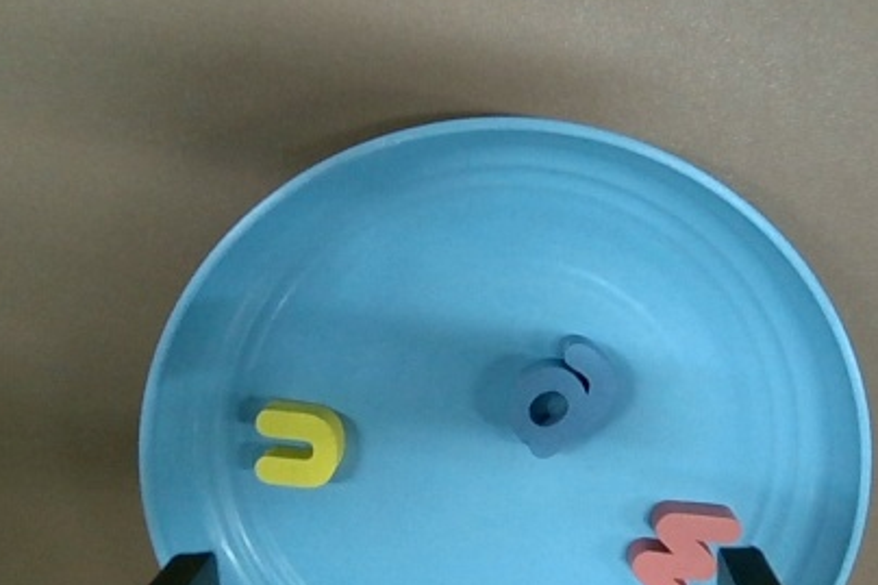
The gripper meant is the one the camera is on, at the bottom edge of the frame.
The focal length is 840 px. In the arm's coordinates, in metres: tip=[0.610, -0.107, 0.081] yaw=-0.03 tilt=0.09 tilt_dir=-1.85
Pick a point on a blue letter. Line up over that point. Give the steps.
Blue letter: pixel (561, 394)
Spot straight below the gripper: (491, 404)
Error right in the picture ≈ 0.021 m
Error up in the picture ≈ 0.006 m
Picture right, in the arm's axes = (cos(yaw), sin(yaw)) = (cos(-0.03), sin(-0.03)) = (1.000, -0.030)
Picture up, in the arm's axes = (-sin(yaw), cos(yaw)) = (0.030, 1.000)
Move = error right × picture right + error up × picture up = 0.021 × (1.000, -0.030) + 0.006 × (0.030, 1.000) = (0.021, 0.005) m
Goal = tip + move = (0.610, -0.107) + (0.021, 0.005) = (0.631, -0.102) m
Distance to move = √(0.021² + 0.005²) = 0.022 m
Lined up before moving (within 0.02 m)? 0.022 ≥ 0.02, so no
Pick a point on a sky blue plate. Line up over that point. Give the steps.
Sky blue plate: pixel (479, 229)
Spot straight below the gripper: (491, 404)
Error right in the picture ≈ -0.002 m
Error up in the picture ≈ 0.051 m
Picture right, in the arm's axes = (cos(yaw), sin(yaw)) = (cos(-0.03), sin(-0.03)) = (1.000, -0.030)
Picture up, in the arm's axes = (-sin(yaw), cos(yaw)) = (0.030, 1.000)
Move = error right × picture right + error up × picture up = -0.002 × (1.000, -0.030) + 0.051 × (0.030, 1.000) = (0.000, 0.051) m
Goal = tip + move = (0.610, -0.107) + (0.000, 0.051) = (0.610, -0.056) m
Distance to move = √(0.000² + 0.051²) = 0.051 m
Lined up before moving (within 0.02 m)? 0.051 ≥ 0.02, so no
